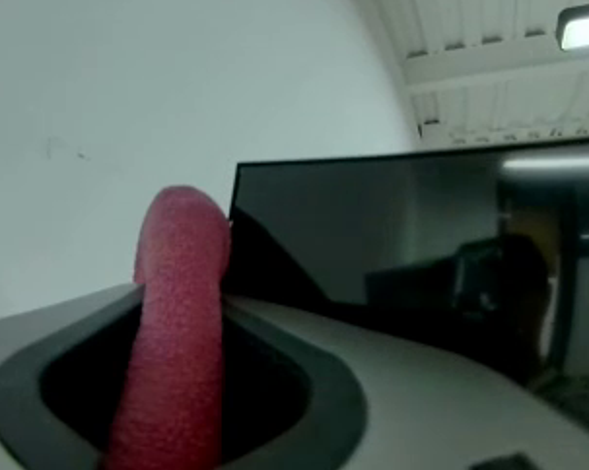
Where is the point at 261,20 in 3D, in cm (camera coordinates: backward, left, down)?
(-34.6, 2.6, -29.6)

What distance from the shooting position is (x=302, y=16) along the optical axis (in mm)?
462

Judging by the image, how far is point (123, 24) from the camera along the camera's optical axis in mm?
167

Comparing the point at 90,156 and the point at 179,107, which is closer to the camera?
the point at 90,156

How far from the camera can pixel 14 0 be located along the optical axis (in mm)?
88

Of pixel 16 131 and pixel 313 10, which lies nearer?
pixel 16 131

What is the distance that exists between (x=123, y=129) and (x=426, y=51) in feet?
6.388

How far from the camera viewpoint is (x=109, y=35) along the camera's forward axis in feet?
0.523

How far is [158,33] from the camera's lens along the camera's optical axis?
20.0 centimetres

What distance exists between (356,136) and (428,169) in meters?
0.720

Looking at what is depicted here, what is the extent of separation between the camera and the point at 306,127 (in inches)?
19.18

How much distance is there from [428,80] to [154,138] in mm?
1926

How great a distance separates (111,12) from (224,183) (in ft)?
0.676

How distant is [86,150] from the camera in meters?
0.166

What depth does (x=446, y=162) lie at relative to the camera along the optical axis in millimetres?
88

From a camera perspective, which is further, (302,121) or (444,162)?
(302,121)

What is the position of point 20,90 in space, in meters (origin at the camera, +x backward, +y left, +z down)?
(-0.112, 0.166, -0.082)

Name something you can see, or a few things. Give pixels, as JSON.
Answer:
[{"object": "pink cloth", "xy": [172, 406]}]
